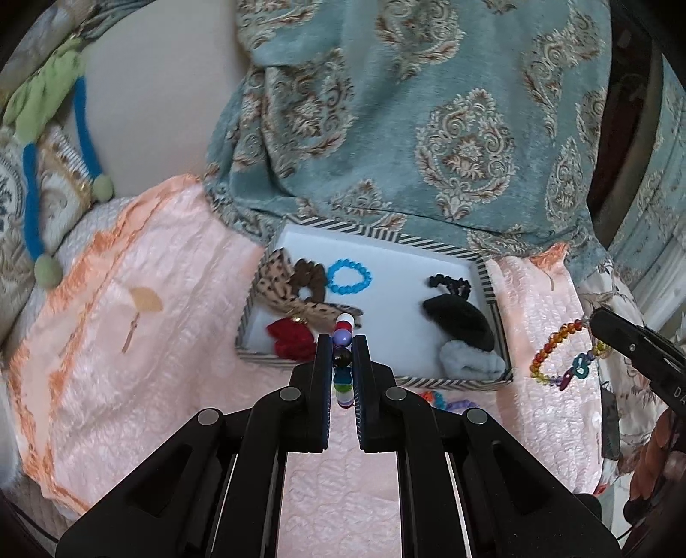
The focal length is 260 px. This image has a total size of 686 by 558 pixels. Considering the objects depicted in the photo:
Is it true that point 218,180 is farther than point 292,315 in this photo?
Yes

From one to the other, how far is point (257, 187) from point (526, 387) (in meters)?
0.54

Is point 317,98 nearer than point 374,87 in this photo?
No

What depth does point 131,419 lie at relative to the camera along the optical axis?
173mm

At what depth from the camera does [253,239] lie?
1.297ft

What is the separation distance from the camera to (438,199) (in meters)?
0.44

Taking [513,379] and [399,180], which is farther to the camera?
[399,180]

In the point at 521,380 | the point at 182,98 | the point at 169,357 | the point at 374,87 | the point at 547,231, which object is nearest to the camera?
the point at 169,357

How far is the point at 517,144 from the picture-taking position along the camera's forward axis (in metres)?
0.37

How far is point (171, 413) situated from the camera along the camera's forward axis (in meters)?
0.20

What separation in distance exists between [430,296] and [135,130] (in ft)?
2.29

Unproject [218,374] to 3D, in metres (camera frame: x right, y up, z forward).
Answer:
(-0.132, -0.101, 0.253)

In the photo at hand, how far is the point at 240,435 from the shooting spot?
0.07 metres

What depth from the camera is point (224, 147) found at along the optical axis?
1.240 ft

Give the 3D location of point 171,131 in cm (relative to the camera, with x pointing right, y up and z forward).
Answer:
(-35.6, 31.5, 41.0)

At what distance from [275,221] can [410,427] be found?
411mm

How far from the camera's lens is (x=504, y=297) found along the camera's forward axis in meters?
0.37

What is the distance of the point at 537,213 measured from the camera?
43.4cm

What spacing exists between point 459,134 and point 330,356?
0.46 meters

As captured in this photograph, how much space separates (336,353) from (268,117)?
0.38 metres

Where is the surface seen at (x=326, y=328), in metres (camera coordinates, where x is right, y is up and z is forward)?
(-0.016, -0.055, 0.305)

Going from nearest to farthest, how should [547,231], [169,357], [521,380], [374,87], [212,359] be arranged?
[169,357] < [212,359] < [521,380] < [374,87] < [547,231]

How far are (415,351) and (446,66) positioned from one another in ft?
1.58
